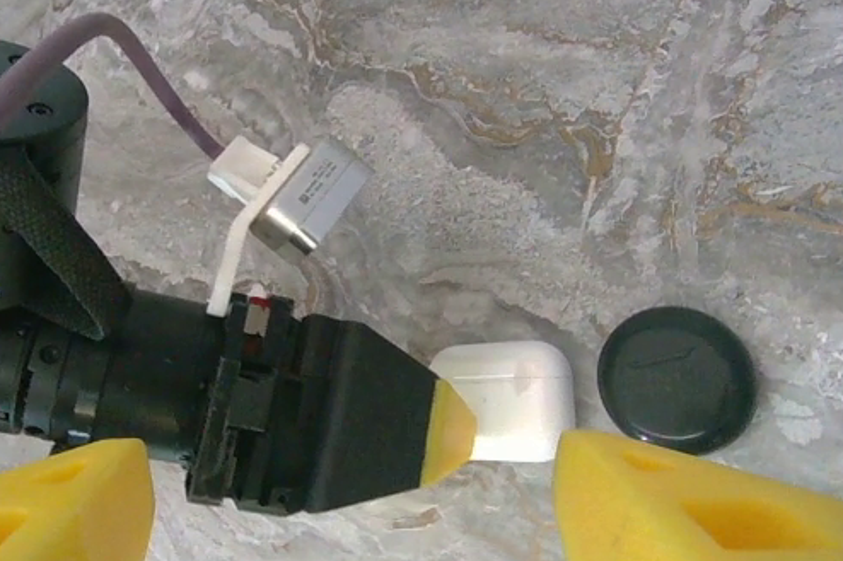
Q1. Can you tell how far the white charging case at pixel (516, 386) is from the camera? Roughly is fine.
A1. 254 mm or so.

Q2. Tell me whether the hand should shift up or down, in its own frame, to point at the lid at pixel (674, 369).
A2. It's down in the gripper's frame.

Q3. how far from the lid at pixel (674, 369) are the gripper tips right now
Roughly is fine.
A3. 167 mm.

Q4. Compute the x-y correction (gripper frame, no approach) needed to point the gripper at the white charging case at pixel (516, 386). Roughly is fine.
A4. Shift 63 mm right and 98 mm down.

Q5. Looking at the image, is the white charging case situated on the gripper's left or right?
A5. The answer is right.

